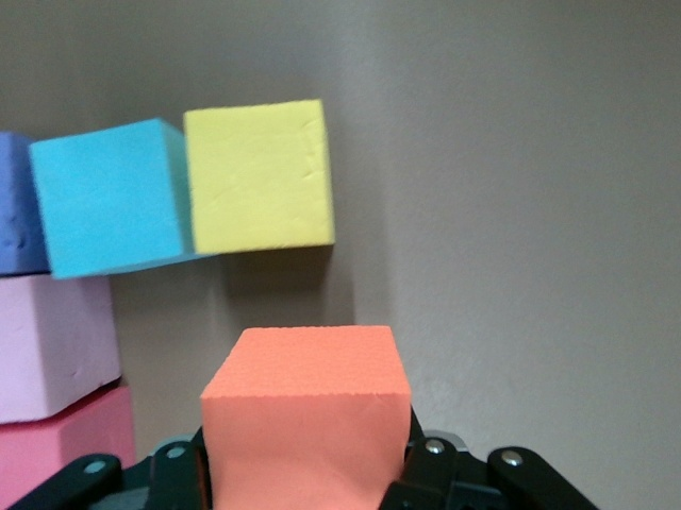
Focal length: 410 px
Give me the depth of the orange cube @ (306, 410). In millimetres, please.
Looks like 113 millimetres.
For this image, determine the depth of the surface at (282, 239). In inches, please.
Somewhere near 6.9 inches.
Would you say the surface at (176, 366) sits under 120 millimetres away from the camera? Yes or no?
No.
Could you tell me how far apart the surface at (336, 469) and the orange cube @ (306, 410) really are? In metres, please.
Roughly 0.020 metres.
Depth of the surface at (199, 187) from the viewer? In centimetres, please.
It's 17.4 centimetres away.
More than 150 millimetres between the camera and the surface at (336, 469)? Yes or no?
No.
